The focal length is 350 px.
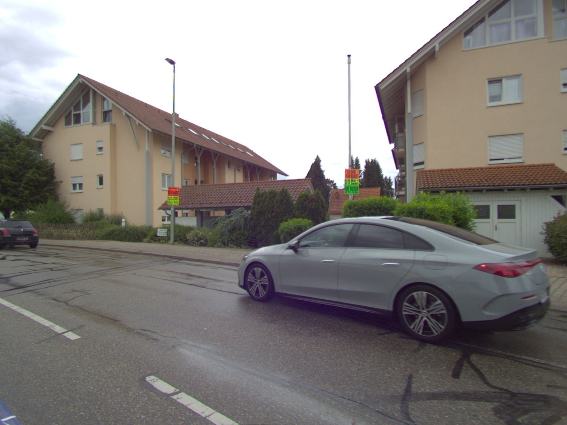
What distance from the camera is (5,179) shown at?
2577cm

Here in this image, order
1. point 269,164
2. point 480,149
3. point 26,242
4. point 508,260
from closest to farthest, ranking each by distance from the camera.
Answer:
point 508,260
point 26,242
point 480,149
point 269,164

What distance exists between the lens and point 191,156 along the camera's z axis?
111 feet

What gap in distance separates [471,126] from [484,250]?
16.5 meters

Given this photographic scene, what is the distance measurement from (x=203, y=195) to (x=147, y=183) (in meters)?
8.58

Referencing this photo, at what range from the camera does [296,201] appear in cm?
1498

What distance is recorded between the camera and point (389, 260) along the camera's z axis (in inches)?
176

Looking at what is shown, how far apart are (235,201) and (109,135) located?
15766mm

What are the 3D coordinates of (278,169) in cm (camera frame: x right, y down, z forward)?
(-84, -653, 5502)

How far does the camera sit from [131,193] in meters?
28.1

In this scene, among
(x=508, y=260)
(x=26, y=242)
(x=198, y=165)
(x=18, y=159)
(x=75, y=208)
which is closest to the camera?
(x=508, y=260)

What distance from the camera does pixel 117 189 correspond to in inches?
1127

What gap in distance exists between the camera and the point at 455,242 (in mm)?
4121

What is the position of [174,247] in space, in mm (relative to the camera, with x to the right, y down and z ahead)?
(-5015, 1555, 15932)

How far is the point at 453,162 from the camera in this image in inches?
725

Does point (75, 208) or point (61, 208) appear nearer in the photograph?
point (61, 208)

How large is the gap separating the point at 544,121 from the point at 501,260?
17297 mm

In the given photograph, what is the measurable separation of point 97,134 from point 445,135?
2593 centimetres

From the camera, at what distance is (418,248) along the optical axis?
14.3ft

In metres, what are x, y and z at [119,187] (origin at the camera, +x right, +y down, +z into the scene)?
(-13.60, -2.03, 28.48)

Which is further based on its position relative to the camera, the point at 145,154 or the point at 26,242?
the point at 145,154

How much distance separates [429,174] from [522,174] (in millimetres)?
3125

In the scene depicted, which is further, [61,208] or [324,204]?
[61,208]
